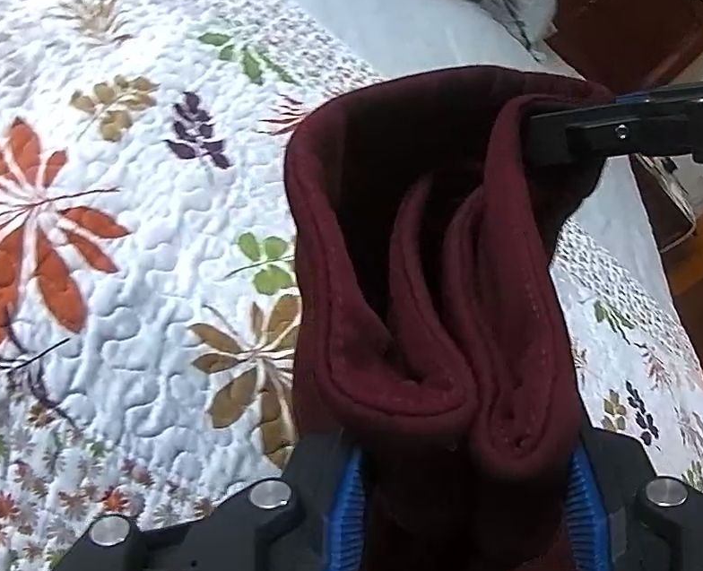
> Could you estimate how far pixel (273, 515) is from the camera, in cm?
7.8 cm.
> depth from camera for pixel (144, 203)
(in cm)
36.2 cm.
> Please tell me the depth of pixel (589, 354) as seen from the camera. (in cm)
62.4 cm.
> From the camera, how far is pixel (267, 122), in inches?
20.5 in.
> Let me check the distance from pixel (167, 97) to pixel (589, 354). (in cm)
54.5 cm.
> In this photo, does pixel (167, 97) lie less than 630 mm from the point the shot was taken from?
Yes.
